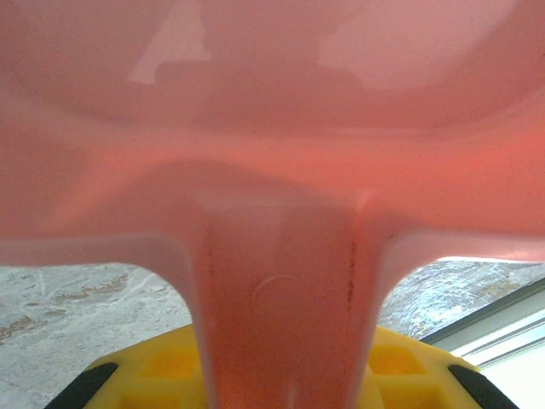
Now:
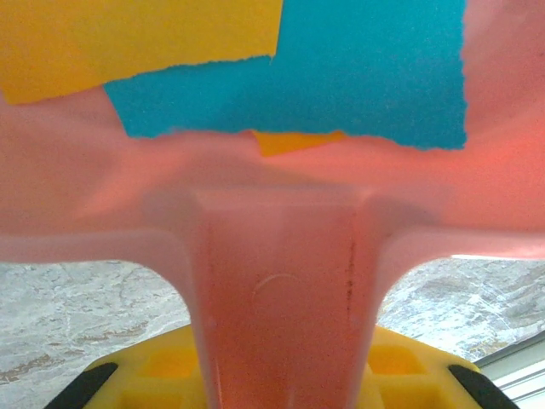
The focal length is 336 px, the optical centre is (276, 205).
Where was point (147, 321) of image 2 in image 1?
[127, 274]
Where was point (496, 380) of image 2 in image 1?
[506, 326]
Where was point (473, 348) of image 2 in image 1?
[482, 291]
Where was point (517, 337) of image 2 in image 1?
[530, 277]
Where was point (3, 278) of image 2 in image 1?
out of view
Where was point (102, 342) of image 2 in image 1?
[83, 299]
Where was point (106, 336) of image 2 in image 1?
[86, 294]
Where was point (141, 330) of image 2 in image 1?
[122, 284]
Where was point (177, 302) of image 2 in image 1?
hidden
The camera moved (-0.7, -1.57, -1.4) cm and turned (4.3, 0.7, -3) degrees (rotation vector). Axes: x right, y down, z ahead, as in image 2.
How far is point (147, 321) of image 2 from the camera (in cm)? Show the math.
In image 1: (127, 274)
Lens distortion: small
With the camera's turn undone = (127, 274) rotated by (-4.3, -0.7, 3) degrees = (115, 293)
Parallax in x = 115 − 147 = -32 px
Pixels from centre = 115 − 276 = -161 px
Depth = (focal length × move right − pixels from centre × move ahead) ÷ parallax = (336 × (-0.7) − (-161) × (-1.4)) ÷ (-32) = (-235.2 − 225.4) ÷ (-32) = -460.6 ÷ (-32) = 14.4 cm
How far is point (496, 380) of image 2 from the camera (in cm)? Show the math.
In image 1: (506, 326)
Lens distortion: small
With the camera's turn undone = (506, 326) rotated by (-4.3, -0.7, 3) degrees = (500, 366)
Parallax in y = 366 − 380 = -14 px
Pixels from centre = 366 − 205 = 161 px
Depth = (focal length × move down − pixels from centre × move ahead) ÷ parallax = (336 × (-1.57) − 161 × (-1.4)) ÷ (-14) = (-527.52 − (-225.4)) ÷ (-14) = -302.12 ÷ (-14) = 21.6 cm
